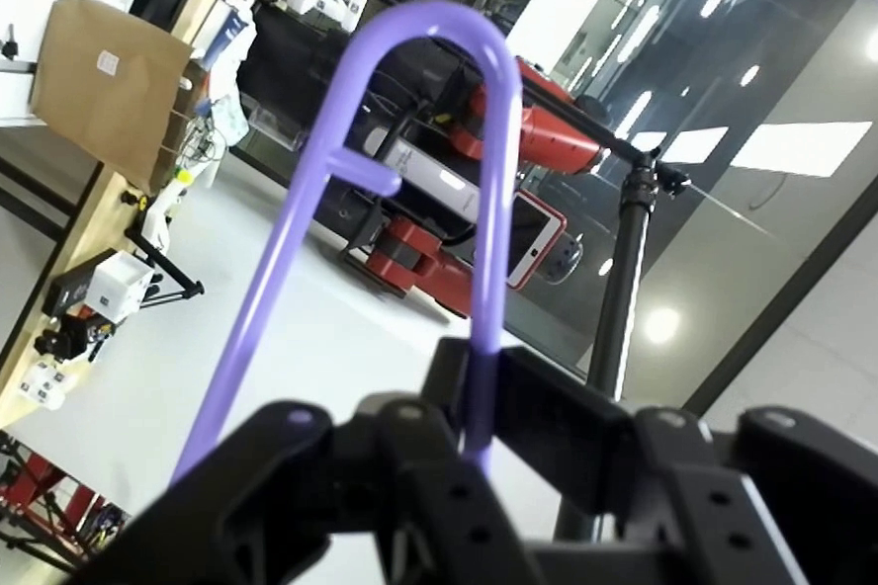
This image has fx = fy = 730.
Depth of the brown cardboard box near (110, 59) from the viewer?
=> It's 130.8 centimeters away.
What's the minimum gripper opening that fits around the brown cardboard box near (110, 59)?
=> Maybe 28.6 centimeters.
